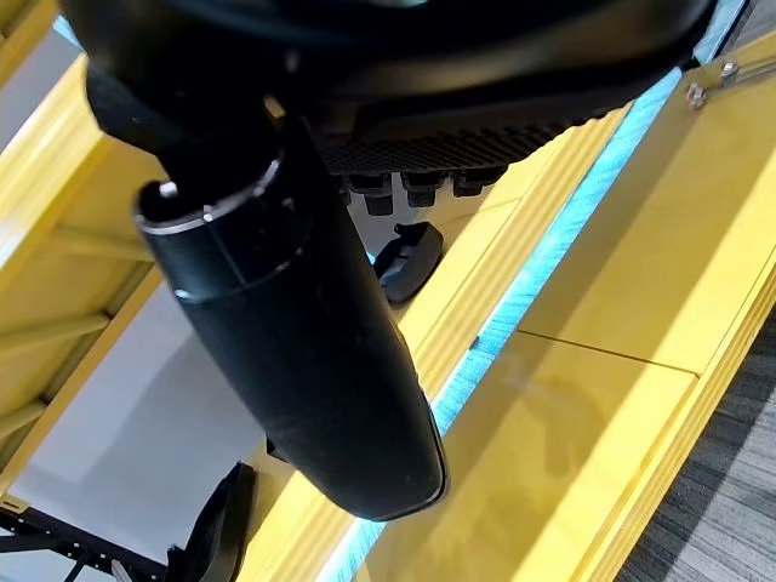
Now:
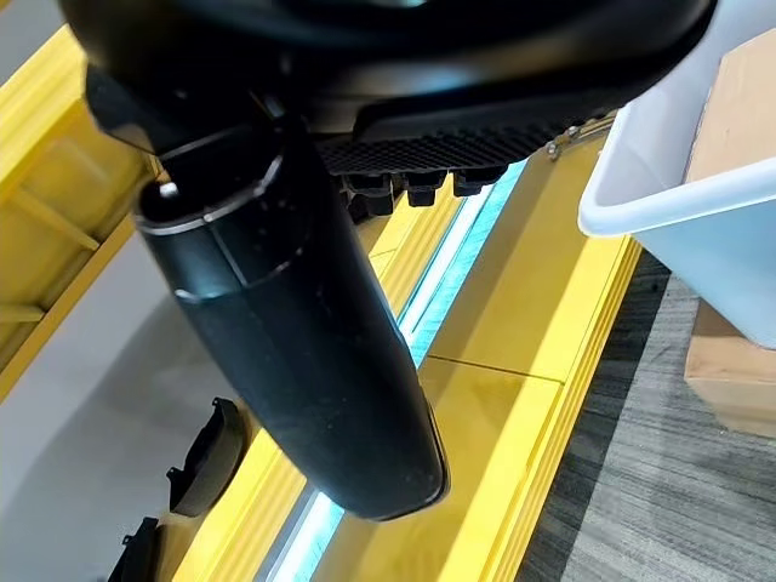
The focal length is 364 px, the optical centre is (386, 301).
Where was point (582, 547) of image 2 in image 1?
[689, 561]
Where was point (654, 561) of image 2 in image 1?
out of view
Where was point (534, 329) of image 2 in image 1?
[660, 309]
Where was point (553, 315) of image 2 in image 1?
[689, 294]
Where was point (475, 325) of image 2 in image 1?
[580, 301]
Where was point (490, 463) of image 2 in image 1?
[595, 456]
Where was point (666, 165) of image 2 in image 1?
out of view
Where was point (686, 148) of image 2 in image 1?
out of view
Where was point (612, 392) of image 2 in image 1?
[749, 392]
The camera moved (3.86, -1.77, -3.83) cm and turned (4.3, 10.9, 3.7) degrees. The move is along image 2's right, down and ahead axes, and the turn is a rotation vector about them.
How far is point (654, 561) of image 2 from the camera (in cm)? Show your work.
Same point in image 1: out of view, so can't triangulate
Depth ≈ 56.4 cm
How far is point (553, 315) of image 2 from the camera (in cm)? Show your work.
Same point in image 1: (689, 294)
Lens distortion: small
Corrected for the turn = (689, 294) rotated by (-4.3, -10.9, -3.7) degrees = (587, 305)
Disparity in x = 587 − 553 = 34 px
Pixels from centre = 587 − 386 = 201 px
Depth = (focal length × move right − pixels from centre × move ahead) / disparity = (364 × 3.86 − 201 × (-3.83)) / 34 = (1405.04 − (-769.83)) / 34 = 2174.87 / 34 = 64.0 cm
